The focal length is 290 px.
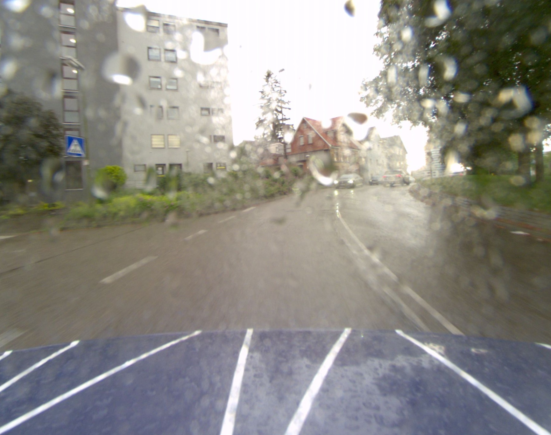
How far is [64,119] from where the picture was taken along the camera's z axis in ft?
71.3

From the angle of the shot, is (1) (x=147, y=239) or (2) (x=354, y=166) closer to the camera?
(1) (x=147, y=239)

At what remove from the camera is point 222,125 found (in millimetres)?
27973

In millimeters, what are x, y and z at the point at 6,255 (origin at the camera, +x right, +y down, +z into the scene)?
(-6779, 957, 6877)

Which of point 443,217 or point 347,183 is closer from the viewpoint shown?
point 443,217

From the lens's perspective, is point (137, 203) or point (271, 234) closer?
point (271, 234)

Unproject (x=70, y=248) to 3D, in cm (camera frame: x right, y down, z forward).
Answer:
(-551, 84, 743)

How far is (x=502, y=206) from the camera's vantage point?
31.6 feet

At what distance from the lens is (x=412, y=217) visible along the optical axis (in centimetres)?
1069

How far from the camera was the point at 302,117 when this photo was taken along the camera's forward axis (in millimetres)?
42884

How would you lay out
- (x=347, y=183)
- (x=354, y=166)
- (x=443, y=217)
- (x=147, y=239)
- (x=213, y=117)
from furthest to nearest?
1. (x=354, y=166)
2. (x=347, y=183)
3. (x=213, y=117)
4. (x=443, y=217)
5. (x=147, y=239)

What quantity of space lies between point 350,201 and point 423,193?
4.11 metres

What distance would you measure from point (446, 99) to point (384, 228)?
1115 cm

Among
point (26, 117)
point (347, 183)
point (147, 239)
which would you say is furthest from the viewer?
point (347, 183)

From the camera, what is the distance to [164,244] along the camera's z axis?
7.72 meters

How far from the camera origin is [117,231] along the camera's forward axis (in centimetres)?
986

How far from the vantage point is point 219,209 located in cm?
1317

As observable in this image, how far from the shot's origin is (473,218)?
9859mm

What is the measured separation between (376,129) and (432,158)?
27.0 m

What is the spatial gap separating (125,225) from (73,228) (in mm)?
1810

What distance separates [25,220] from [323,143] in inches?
1427

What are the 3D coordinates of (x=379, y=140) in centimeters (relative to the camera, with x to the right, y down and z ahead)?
(1886, -1445, 5404)

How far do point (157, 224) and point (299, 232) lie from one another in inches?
216
